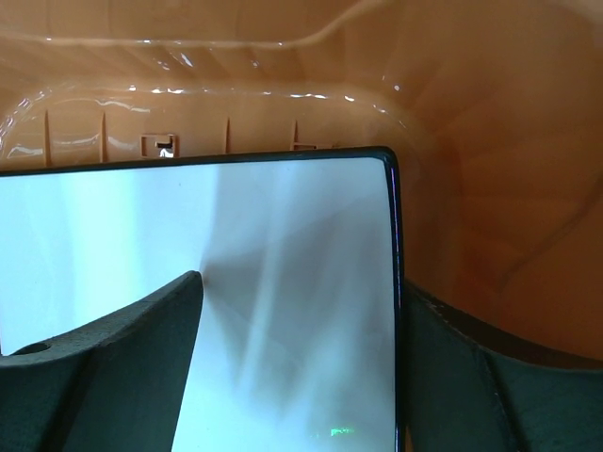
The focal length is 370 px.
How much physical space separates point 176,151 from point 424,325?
0.440 ft

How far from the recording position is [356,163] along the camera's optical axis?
0.422 feet

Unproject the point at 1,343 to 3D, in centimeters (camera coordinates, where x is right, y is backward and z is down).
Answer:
(-13.6, -16.5, 5.2)

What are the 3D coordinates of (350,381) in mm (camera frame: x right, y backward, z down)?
(18, -135, 56)

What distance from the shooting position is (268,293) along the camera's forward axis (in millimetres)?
139

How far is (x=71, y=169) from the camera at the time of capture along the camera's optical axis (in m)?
0.153

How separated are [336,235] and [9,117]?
17.0 centimetres

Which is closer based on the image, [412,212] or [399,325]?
[399,325]

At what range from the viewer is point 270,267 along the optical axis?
0.138 metres

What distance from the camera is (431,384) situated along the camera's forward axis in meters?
0.096

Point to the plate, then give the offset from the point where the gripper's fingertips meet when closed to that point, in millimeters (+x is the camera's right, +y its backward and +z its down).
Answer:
(284, 227), offset (-3, 13, -21)

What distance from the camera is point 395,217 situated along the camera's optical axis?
0.129 metres

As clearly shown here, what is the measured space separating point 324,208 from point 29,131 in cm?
15.4

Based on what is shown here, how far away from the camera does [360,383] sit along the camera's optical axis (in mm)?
134

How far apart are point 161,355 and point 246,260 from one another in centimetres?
4.8

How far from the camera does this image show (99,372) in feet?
0.232

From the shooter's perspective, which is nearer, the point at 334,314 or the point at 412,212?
the point at 334,314
